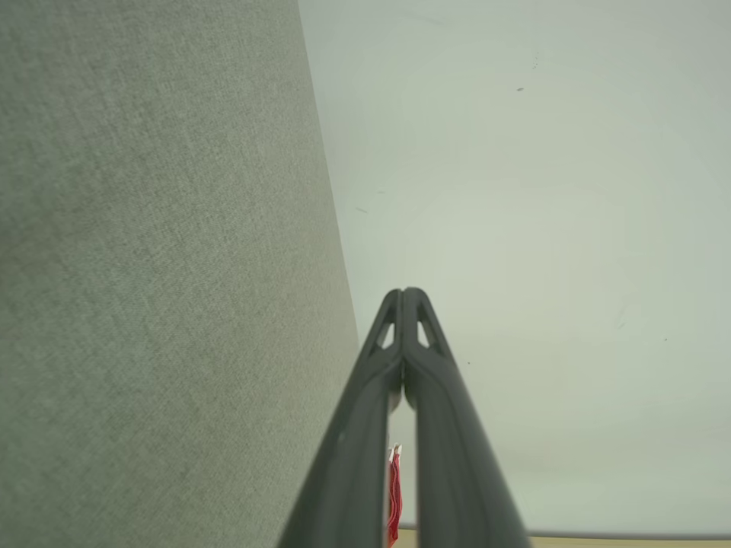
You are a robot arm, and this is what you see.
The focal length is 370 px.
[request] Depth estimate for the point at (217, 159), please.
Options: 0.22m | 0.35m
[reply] 0.22m
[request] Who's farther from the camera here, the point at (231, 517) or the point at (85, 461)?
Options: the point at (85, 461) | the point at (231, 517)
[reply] the point at (231, 517)
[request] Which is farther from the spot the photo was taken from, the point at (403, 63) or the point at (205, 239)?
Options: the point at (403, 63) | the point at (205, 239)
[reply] the point at (403, 63)
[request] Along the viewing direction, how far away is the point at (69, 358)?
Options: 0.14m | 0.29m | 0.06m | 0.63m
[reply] 0.14m
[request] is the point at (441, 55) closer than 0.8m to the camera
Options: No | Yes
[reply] Yes
